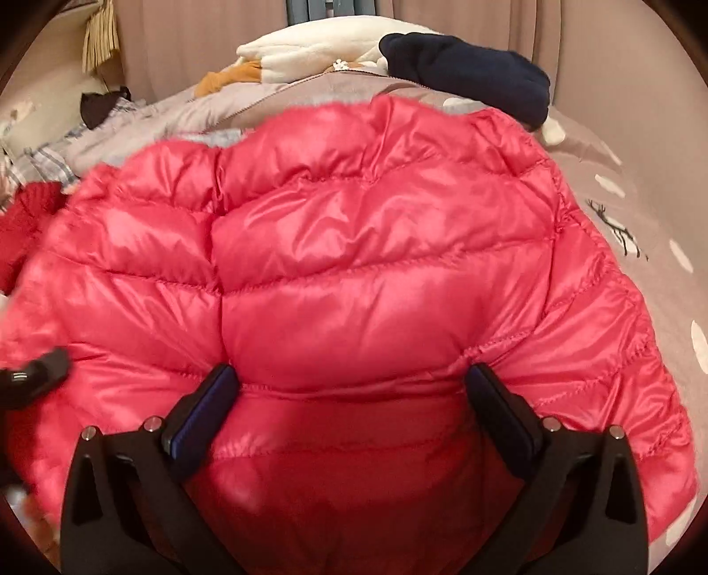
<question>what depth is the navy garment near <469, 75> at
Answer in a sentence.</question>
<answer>I'd estimate 13.3 inches.</answer>
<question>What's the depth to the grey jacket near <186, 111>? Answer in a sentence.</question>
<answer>Its depth is about 15.6 inches.</answer>
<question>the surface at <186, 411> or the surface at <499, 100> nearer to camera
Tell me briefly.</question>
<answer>The surface at <186, 411>.</answer>
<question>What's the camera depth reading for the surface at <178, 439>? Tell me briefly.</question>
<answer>2.4 inches or so.</answer>
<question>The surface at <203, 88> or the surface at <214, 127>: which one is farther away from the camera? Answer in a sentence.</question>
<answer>The surface at <203, 88> is farther.</answer>
